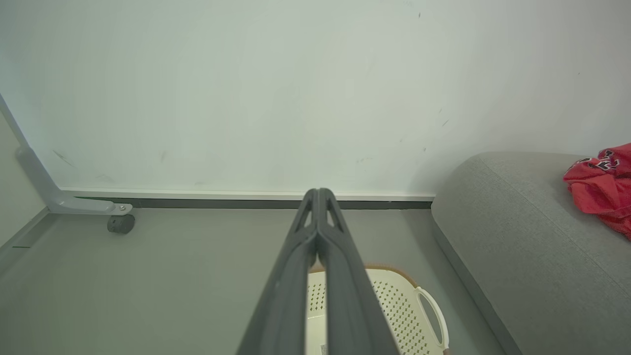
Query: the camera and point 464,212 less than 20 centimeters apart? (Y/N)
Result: N
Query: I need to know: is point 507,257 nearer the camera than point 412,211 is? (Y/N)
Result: Y
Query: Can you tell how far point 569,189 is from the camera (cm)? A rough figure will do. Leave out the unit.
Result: 45
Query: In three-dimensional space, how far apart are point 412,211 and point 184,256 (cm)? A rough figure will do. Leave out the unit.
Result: 76
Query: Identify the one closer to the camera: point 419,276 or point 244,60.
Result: point 244,60
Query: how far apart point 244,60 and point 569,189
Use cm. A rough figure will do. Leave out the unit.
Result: 74
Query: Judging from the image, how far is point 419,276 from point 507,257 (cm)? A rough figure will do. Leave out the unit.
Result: 25
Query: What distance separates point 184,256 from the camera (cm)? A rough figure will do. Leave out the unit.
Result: 63
